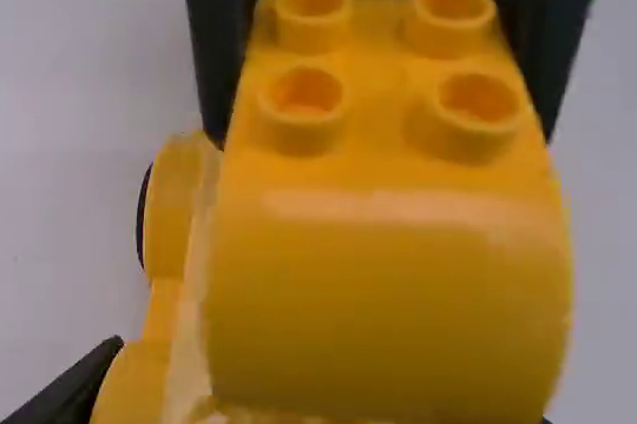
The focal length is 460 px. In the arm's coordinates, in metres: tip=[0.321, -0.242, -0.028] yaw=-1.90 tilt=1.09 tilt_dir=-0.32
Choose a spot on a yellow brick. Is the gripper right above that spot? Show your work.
Yellow brick: pixel (388, 293)
Where the gripper would land: (272, 359)
Offset right in the picture ~ 0.011 m
Offset up in the picture ~ -0.012 m (measured parallel to the ground, though from here the point appears above the landing spot)
Picture right, in the arm's axes = (cos(yaw), sin(yaw)) = (cos(-1.90), sin(-1.90)) = (-0.323, -0.946)
Picture up, in the arm's axes = (-sin(yaw), cos(yaw)) = (0.946, -0.323)
Move = offset right * picture right + offset up * picture up = 0.011 * (-0.323, -0.946) + (-0.012) * (0.946, -0.323) = (-0.015, -0.007) m
Target = tip + move = (0.321, -0.242) + (-0.015, -0.007) = (0.306, -0.249) m
Length of the move = sqrt((-0.015)**2 + (-0.007)**2) = 0.017 m
Lined up (within 0.02 m)? 0.017 < 0.02, so yes
